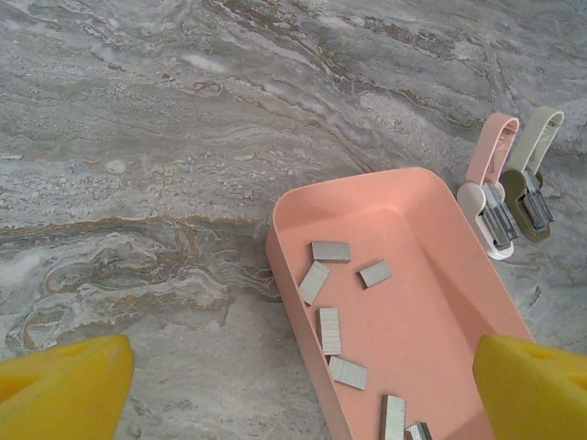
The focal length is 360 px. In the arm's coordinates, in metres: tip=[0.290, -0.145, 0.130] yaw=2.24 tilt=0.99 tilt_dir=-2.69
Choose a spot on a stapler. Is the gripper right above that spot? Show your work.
Stapler: at (523, 181)
Where the gripper would land: (233, 388)
Gap right in the picture ≈ 0.230 m
Gap up in the picture ≈ 0.169 m
Picture right, in the arm's axes = (cos(yaw), sin(yaw)) = (cos(2.24), sin(2.24)) = (-0.620, 0.784)
Picture up, in the arm's axes = (-sin(yaw), cos(yaw)) = (-0.784, -0.620)
Move = gap right × picture right + gap up × picture up = 0.230 × (-0.620, 0.784) + 0.169 × (-0.784, -0.620) = (-0.275, 0.076) m
Goal = tip + move = (0.290, -0.145) + (-0.275, 0.076) = (0.015, -0.069) m
Distance to move = √((-0.275)² + 0.076²) = 0.285 m
Lined up (within 0.02 m)? 0.285 ≥ 0.02, so no
